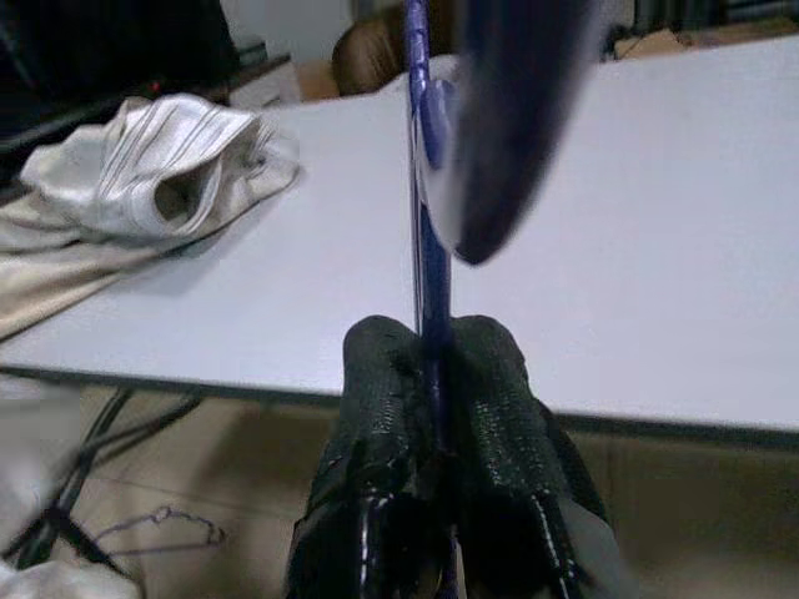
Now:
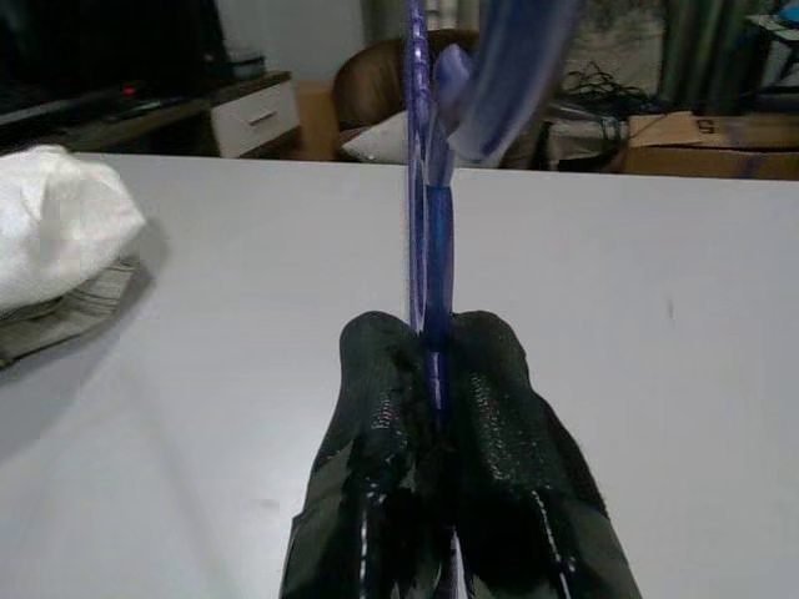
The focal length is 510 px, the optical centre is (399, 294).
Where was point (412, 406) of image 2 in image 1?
on the gripper
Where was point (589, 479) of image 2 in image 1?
on the gripper
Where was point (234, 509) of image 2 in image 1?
hidden
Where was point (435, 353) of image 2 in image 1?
on the gripper
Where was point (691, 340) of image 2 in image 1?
[711, 121]
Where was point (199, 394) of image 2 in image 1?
[404, 198]
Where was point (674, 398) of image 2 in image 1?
[709, 142]
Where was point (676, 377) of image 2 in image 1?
[707, 135]
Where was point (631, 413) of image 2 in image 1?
[684, 152]
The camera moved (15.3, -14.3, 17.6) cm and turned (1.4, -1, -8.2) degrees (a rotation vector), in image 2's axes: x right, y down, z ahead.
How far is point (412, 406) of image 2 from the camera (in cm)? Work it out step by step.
Match in image 1: it moves with the camera, so can't triangulate
Depth ~ 6.9 cm
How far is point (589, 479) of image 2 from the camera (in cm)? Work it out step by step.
Match in image 1: it moves with the camera, so can't triangulate
Depth ~ 6.4 cm
